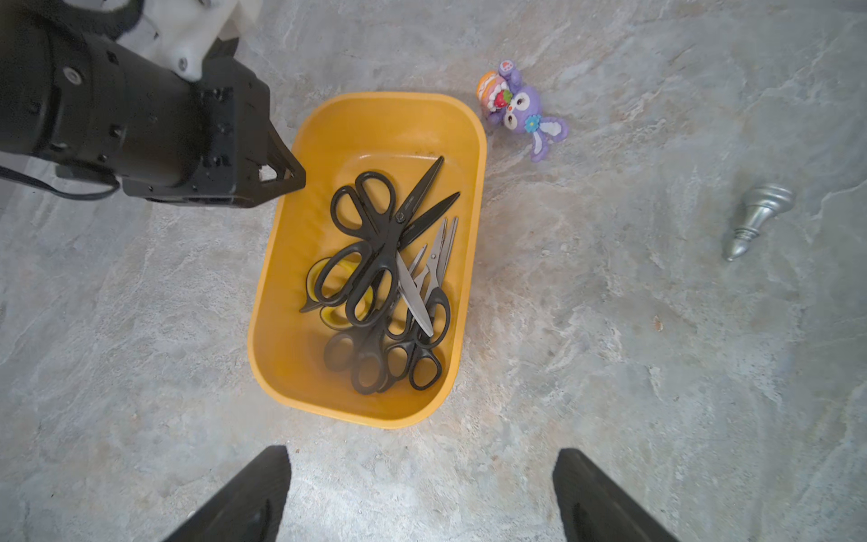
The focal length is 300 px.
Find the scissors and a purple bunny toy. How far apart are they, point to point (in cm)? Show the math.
Scissors: at (380, 230), depth: about 30.2 cm
Purple bunny toy: at (522, 117), depth: about 28.0 cm
Offset across the image: about 16.3 cm
Depth offset = 30.2 - 28.0 = 2.2 cm
Distance = sqrt(offset across the image^2 + depth offset^2) = sqrt(16.3^2 + 2.2^2) = 16.4 cm
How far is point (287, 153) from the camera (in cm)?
22.6
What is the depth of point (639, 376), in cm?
24.8
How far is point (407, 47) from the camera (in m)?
0.350
